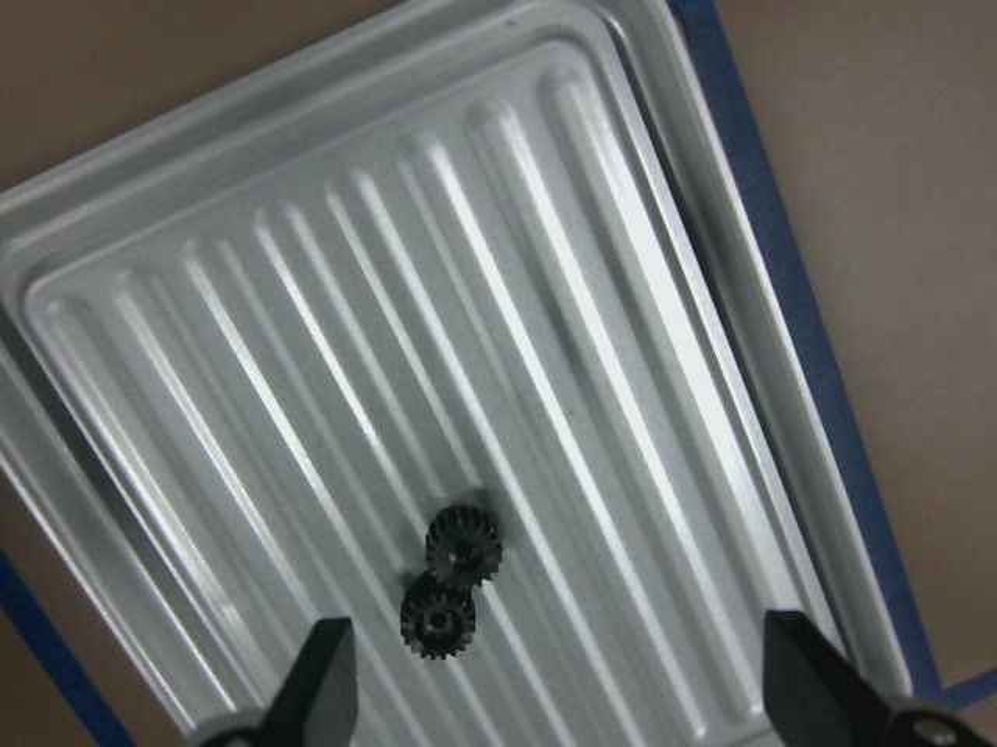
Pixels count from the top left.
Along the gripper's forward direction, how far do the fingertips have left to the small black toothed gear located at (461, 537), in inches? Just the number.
1.6
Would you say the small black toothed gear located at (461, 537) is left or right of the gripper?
left
